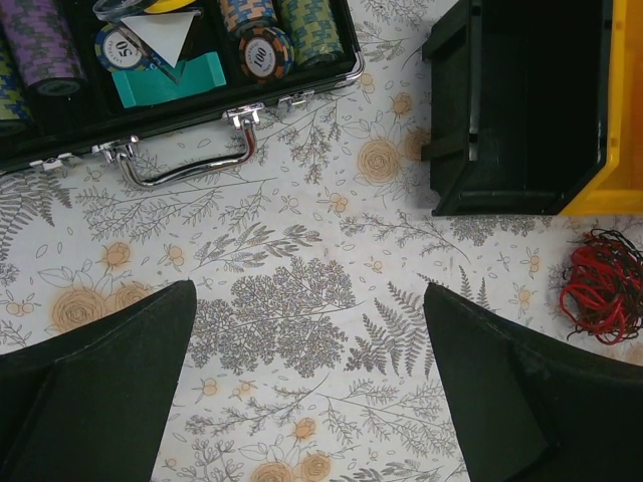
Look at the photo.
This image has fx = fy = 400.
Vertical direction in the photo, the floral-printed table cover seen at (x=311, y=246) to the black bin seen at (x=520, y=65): up.
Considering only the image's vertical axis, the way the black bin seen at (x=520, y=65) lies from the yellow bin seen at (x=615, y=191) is up.
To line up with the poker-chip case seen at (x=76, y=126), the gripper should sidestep left.
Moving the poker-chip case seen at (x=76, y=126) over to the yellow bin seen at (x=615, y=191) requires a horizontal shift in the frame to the right.
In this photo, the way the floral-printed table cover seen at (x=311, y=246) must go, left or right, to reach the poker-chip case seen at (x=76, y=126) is left.
